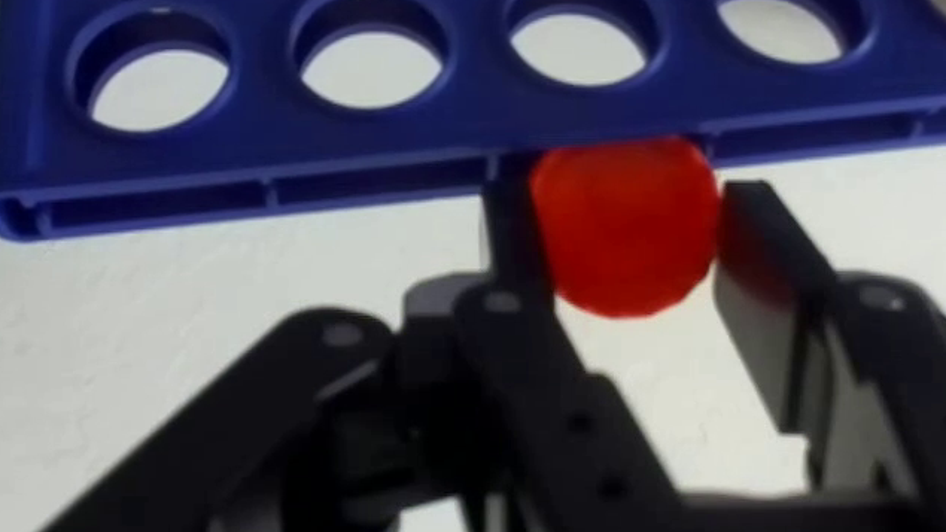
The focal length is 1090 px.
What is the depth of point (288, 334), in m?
0.120
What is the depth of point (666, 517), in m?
0.084
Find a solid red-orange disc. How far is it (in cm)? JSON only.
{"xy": [626, 195], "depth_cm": 15.9}
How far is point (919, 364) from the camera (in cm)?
10.7
